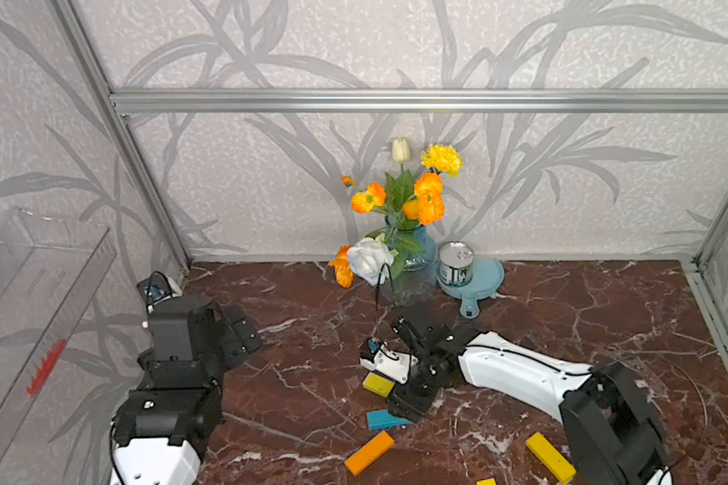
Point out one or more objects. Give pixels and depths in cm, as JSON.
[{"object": "orange block", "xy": [365, 456], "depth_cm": 93.1}, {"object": "metal tin can", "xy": [456, 256], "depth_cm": 116.2}]
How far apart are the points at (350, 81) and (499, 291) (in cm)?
51.1
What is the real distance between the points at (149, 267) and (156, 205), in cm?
13.1
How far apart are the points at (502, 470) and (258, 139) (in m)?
0.76
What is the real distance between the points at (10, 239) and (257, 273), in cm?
50.5
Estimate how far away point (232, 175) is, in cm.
110.2
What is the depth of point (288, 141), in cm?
104.7
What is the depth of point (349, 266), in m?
0.88
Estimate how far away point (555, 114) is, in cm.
101.3
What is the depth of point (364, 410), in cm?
99.4
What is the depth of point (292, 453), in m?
0.94
